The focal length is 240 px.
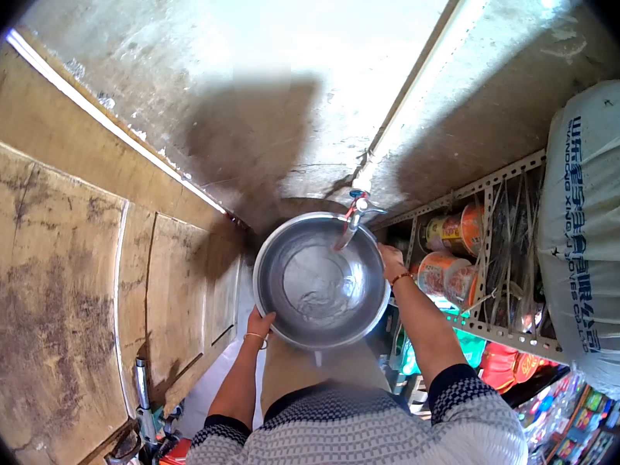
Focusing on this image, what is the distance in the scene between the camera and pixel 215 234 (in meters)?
0.77

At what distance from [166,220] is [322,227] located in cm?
45.5

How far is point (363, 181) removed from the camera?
488 millimetres

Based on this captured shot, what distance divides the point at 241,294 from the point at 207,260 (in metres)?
0.63

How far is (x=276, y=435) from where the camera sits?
210 mm

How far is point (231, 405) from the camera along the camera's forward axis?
0.32 meters

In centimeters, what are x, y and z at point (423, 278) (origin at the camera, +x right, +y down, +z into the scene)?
(28.4, 11.3, 54.5)

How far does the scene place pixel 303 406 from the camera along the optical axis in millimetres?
284

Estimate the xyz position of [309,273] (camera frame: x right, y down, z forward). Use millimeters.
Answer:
(-1, 124, 725)

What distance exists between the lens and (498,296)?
27.1 cm

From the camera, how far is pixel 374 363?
539 mm

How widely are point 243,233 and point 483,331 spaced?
102.3cm

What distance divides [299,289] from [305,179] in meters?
0.33

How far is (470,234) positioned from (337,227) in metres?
0.41

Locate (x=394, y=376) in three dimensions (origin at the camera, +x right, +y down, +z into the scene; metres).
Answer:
(0.316, 0.531, 0.731)

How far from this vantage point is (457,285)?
1.371ft

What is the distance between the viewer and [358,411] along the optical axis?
24.2cm

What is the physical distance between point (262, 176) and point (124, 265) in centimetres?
39.7
